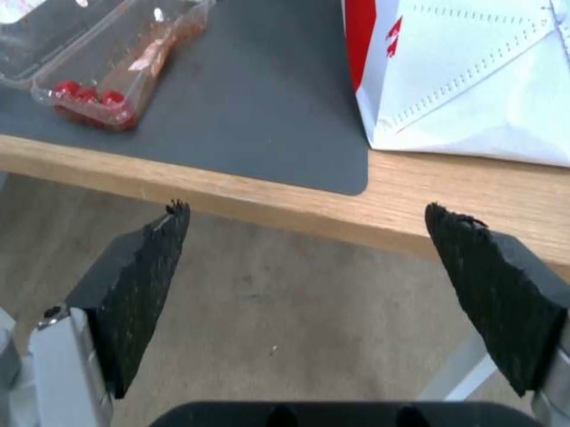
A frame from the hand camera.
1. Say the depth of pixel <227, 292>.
About 101.2 cm
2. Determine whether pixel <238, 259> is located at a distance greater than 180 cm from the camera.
No
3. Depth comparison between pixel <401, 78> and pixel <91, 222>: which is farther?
Pixel <91, 222>
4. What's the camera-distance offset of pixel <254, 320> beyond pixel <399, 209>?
About 72.6 cm
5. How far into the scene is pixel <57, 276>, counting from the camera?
About 105.1 cm
